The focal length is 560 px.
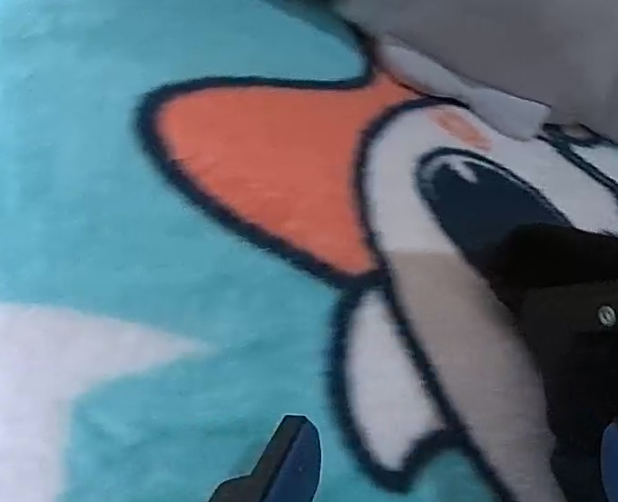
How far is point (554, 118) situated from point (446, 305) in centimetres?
19.0

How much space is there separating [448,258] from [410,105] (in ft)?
0.341

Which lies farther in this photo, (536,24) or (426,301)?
(536,24)

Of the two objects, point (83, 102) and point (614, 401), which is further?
point (83, 102)

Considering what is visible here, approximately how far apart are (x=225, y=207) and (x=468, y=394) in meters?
0.096

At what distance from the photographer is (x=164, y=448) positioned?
4.88 inches

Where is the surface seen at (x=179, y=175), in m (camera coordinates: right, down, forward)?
(-0.043, -0.024, 0.179)

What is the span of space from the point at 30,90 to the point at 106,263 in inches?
3.20

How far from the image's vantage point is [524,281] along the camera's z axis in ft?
0.615

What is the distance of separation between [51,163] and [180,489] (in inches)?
4.17

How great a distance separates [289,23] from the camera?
28.3 cm

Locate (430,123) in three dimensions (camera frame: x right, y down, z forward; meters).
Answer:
(0.058, -0.063, 0.268)

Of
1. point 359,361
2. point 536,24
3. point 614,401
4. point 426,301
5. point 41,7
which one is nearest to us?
point 614,401

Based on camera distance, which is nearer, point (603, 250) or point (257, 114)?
point (603, 250)

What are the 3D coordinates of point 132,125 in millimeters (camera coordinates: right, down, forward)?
(-64, -43, 186)

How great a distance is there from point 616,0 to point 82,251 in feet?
0.935

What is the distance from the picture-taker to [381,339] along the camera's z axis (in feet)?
0.540

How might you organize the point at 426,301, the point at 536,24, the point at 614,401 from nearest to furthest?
the point at 614,401 → the point at 426,301 → the point at 536,24

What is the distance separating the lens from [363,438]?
0.142 metres

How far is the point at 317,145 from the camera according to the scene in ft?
0.714

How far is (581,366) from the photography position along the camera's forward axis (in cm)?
13.9

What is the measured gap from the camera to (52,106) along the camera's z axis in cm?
17.8

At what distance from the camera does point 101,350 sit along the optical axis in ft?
0.441
